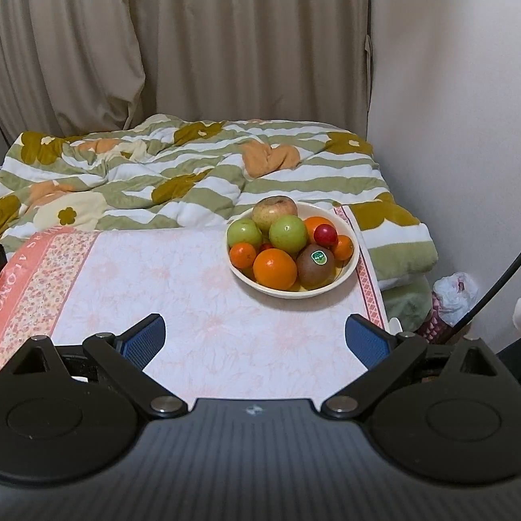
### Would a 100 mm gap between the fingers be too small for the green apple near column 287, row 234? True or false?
false

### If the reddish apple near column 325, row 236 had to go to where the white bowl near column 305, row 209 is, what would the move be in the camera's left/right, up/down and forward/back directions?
left 11 mm; up 49 mm; forward 97 mm

